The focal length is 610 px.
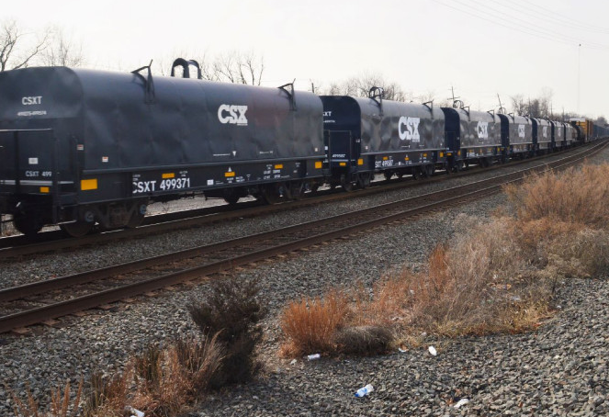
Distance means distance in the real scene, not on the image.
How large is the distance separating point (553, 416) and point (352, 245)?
8.28m

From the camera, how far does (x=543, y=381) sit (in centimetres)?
538

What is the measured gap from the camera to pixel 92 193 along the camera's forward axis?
12693 mm

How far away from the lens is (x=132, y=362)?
6.22 m

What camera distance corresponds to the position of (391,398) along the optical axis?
5.59 metres

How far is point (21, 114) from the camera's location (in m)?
13.1

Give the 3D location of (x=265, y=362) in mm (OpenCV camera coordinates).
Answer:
(-414, 1674, 6807)

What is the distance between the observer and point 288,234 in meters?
13.9

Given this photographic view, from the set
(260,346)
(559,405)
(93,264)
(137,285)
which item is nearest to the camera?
(559,405)

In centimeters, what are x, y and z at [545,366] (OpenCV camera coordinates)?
(228, 150, 578)

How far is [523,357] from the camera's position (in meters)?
6.17

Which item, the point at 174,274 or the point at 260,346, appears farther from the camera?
the point at 174,274

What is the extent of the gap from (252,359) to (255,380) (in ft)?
0.77

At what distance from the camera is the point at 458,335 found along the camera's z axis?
7.17 metres

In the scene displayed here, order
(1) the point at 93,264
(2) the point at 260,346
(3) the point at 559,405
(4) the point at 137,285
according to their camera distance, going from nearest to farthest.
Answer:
(3) the point at 559,405
(2) the point at 260,346
(4) the point at 137,285
(1) the point at 93,264

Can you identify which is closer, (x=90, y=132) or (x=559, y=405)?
(x=559, y=405)

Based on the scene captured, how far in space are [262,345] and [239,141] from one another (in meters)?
9.89

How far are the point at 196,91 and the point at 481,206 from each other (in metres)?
9.21

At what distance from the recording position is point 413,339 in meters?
7.05

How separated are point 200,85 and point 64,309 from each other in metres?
8.52

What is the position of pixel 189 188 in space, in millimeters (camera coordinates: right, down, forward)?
(-2753, -484, 14921)

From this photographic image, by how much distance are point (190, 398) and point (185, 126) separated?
10.00m

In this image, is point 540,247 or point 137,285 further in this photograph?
point 540,247
